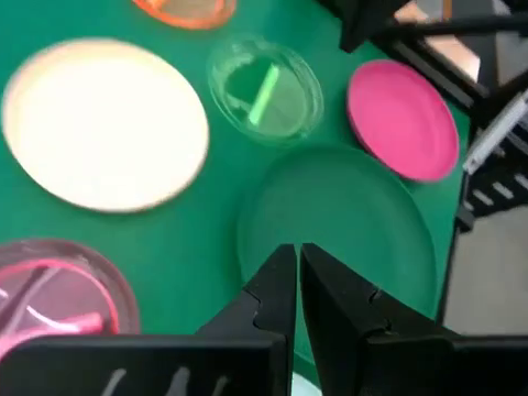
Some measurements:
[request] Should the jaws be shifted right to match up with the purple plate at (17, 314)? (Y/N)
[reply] N.
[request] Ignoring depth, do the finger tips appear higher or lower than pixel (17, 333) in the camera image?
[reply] The finger tips are higher in the camera image.
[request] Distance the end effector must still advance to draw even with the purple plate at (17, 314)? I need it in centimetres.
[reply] Around 14.0cm to go.
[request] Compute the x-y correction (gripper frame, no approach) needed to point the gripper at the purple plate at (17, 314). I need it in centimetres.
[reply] It's 20.8cm to the left and 12.7cm down in the gripper's frame.
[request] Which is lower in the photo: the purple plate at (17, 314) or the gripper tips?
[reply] The purple plate at (17, 314) is lower in the photo.
